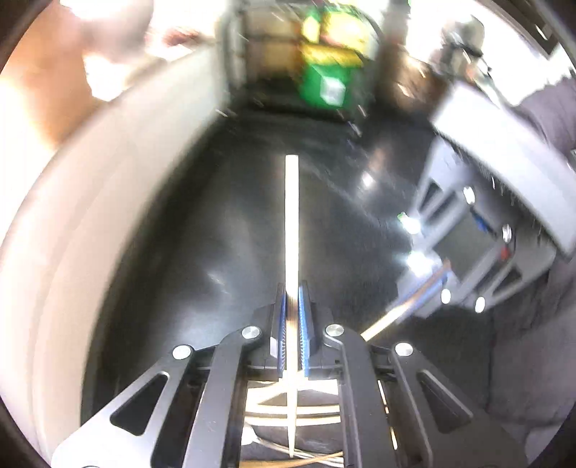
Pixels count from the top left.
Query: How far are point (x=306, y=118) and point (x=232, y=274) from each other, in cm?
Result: About 30.7 centimeters apart.
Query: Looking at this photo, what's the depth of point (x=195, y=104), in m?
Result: 0.258 meters, roughly.
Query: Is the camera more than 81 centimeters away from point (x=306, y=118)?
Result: no
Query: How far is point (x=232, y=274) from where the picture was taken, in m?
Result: It's roughly 0.219 meters from the lens.
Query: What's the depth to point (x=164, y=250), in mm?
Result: Depth: 230 millimeters.
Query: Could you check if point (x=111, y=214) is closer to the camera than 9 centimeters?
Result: no
